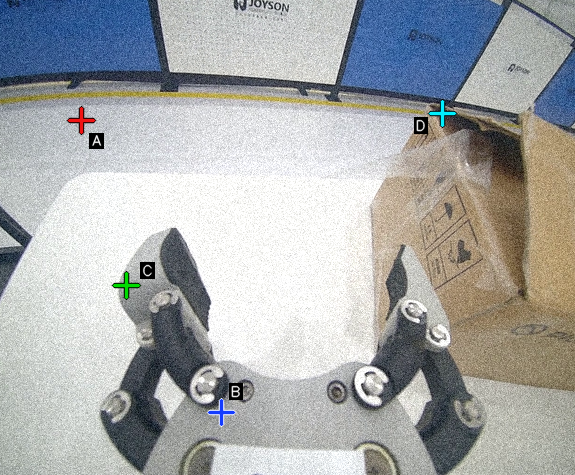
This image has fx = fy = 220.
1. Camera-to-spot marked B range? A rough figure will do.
Somewhere near 0.05 meters.
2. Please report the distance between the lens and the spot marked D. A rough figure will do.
0.21 meters from the camera.
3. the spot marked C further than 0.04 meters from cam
yes
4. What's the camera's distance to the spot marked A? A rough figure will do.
The spot marked A sits about 1.34 meters away.
